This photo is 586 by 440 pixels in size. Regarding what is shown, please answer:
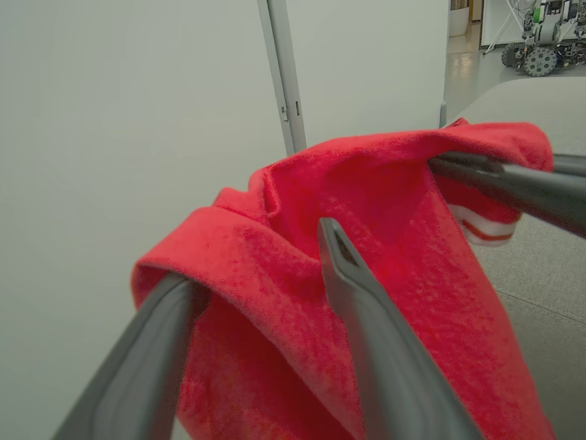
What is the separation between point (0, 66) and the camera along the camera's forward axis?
0.316 m

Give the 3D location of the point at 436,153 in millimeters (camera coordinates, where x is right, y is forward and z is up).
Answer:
(63, 135, 29)

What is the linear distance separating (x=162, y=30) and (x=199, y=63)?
0.084m

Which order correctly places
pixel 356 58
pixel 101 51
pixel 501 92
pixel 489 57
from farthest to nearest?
pixel 489 57, pixel 501 92, pixel 356 58, pixel 101 51

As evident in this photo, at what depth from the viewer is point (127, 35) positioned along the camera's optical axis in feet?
1.371

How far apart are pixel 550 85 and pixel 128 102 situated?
118.4cm

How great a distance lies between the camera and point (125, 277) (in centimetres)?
52.5

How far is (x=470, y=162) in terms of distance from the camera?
0.135m

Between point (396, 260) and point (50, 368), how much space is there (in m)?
0.611

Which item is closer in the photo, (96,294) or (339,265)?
(339,265)

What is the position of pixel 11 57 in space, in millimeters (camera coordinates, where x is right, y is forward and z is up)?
(-359, 322, 208)

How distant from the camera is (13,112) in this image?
34.1cm

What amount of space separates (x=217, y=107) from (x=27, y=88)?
12.39 inches

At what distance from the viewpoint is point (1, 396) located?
1.359 ft

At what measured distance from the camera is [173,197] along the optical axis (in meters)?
0.557

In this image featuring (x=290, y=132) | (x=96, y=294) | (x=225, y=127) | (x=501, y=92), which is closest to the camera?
(x=96, y=294)

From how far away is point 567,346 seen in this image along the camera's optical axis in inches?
13.72

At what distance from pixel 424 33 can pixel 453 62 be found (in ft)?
9.025

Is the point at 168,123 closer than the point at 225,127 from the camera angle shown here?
Yes

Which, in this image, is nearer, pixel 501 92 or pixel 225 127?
pixel 225 127

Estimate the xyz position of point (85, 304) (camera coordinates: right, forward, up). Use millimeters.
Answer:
(-361, 481, -148)

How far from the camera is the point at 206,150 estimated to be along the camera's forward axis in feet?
1.919

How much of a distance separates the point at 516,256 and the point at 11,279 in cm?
70.6
